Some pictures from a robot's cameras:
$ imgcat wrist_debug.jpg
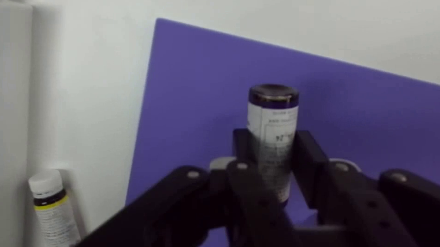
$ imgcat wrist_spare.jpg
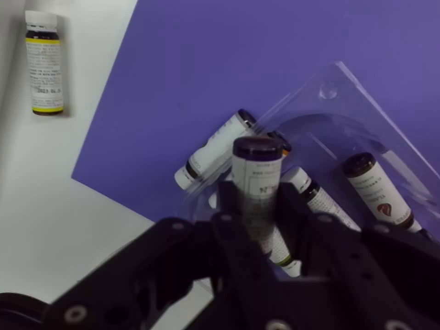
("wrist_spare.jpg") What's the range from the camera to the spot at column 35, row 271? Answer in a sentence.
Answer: It's roughly 35.1 cm from the lens.
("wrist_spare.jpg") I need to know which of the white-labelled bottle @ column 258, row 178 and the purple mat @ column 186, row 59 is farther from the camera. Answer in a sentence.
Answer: The purple mat is deeper.
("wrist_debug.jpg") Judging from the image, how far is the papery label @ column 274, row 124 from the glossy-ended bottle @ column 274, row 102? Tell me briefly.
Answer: Straight line: 1.1 cm.
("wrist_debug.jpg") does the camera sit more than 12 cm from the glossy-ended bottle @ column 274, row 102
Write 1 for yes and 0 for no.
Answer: 1
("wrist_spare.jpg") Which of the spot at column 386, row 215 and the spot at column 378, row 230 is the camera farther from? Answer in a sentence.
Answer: The spot at column 386, row 215 is the farther one.
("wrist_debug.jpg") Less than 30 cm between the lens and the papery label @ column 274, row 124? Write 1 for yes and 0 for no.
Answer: 1
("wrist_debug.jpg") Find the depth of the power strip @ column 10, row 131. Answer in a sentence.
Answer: I'd estimate 23.5 cm.
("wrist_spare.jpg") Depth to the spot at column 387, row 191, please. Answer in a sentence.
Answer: It's about 25.8 cm away.
